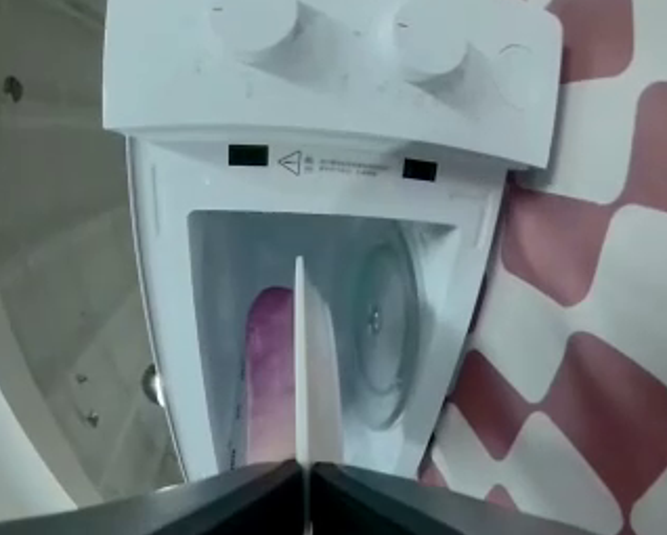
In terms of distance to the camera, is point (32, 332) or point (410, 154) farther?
point (32, 332)

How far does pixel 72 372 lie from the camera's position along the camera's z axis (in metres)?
2.556

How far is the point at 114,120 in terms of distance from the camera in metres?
0.128

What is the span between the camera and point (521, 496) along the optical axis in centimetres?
17.2

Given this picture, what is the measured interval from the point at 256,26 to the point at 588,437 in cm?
26.1

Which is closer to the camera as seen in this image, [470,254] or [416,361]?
[470,254]

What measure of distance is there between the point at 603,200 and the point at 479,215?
79 mm

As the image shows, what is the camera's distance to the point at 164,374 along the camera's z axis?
0.206 meters

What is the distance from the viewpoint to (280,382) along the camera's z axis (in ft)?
0.484

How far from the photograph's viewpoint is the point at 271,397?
14.4 cm

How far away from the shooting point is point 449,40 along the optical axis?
0.132 meters

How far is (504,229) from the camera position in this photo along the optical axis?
0.230 metres

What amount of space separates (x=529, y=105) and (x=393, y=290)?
0.679 feet

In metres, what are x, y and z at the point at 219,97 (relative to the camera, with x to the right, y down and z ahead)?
(-0.051, -0.079, 0.134)

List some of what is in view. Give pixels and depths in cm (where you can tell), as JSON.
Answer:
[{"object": "glass turntable", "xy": [386, 334]}, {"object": "eggplant", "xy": [269, 366], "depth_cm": 15.5}]

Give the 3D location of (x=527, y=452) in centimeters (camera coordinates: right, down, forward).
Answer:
(13.7, 12.3, 17.8)

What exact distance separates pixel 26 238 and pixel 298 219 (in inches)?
121.65

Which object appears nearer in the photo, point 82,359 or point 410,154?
point 410,154
